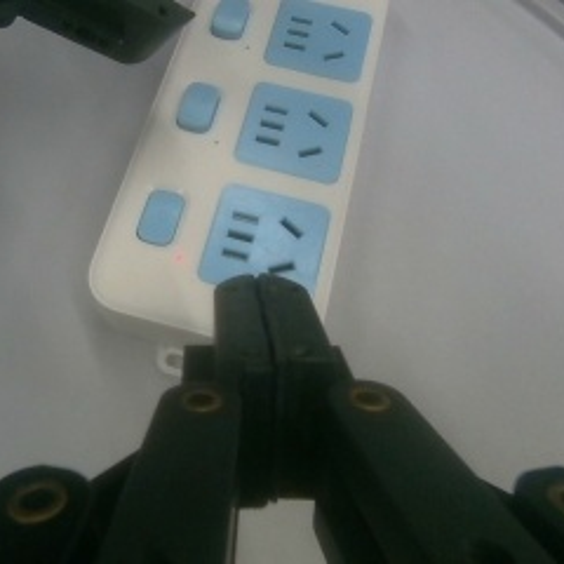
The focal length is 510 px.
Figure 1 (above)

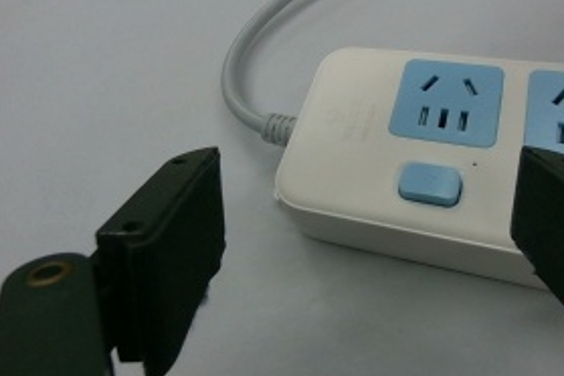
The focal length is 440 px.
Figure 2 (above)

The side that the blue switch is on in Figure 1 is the left.
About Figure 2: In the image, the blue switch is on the right.
